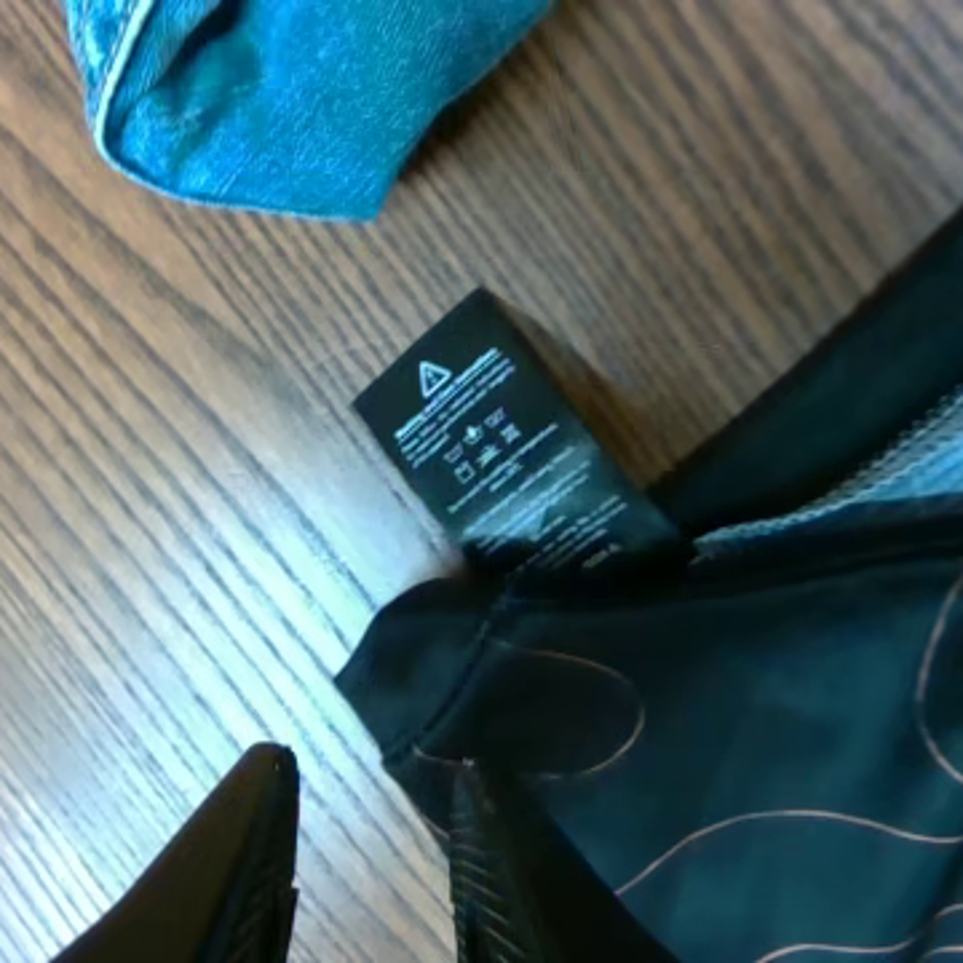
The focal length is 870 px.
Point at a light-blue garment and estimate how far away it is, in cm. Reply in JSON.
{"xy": [266, 102], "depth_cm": 11.8}
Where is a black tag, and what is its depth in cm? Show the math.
Pixel: (493, 450)
Opposite edges: (417, 344), (589, 569)
Apparent span = sqrt((589 - 417)^2 + (569 - 344)^2) = 283 px
Actual span ≈ 4.6 cm
Depth = focal length * actual span / apparent span = 870 * 4.6 / 283 = 14.1 cm
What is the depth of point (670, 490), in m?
0.136
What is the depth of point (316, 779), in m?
0.173
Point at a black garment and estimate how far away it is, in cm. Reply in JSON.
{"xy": [862, 731], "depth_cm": 12.6}
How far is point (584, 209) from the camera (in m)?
0.131
